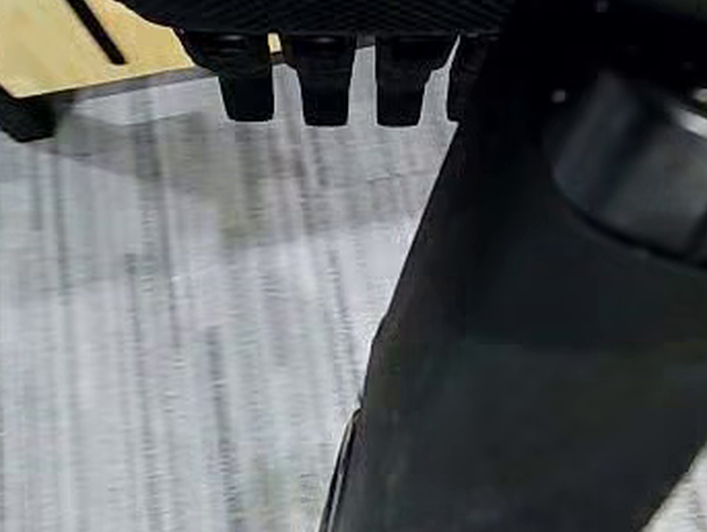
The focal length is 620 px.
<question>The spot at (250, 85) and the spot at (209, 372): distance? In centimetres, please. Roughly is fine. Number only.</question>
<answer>55</answer>
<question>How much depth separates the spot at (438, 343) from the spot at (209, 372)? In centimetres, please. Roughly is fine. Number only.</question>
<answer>60</answer>
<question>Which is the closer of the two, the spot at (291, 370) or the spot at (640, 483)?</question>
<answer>spot at (640, 483)</answer>
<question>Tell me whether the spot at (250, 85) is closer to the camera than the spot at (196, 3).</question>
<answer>No</answer>
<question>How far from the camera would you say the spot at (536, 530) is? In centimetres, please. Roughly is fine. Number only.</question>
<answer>7</answer>
